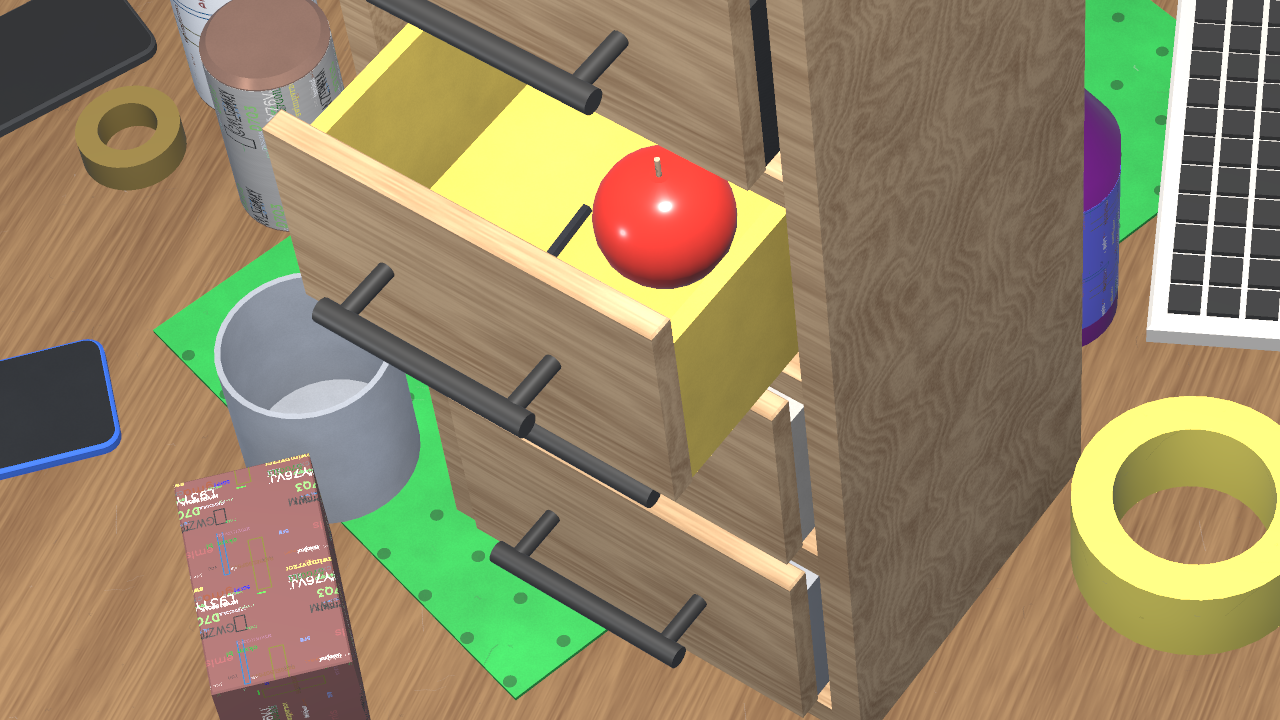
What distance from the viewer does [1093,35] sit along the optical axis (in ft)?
6.508

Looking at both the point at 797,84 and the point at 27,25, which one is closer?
the point at 797,84

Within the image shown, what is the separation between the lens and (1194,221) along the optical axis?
1.888 meters

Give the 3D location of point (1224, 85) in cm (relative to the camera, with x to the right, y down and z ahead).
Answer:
(30.1, -14.1, 194.1)

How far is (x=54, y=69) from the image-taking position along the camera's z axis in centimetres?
202.7

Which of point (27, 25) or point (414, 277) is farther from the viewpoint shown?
point (27, 25)

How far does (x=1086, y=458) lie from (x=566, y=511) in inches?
9.76

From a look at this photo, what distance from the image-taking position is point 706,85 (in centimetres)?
138.4

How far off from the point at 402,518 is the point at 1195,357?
399 millimetres

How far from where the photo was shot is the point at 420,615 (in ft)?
5.939

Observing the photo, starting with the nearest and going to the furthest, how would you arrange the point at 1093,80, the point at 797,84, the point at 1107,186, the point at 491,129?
the point at 797,84 < the point at 491,129 < the point at 1107,186 < the point at 1093,80

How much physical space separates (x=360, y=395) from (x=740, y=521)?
0.775 feet

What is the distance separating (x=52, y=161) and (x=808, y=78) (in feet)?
2.429

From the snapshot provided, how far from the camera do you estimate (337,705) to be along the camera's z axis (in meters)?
1.742

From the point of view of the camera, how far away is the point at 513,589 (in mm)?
1812

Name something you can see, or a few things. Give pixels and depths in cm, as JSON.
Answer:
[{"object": "can", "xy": [263, 80], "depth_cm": 185.6}]

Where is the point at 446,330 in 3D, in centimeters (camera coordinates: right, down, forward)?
(-7.8, -1.2, 151.5)

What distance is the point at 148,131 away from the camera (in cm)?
200.6
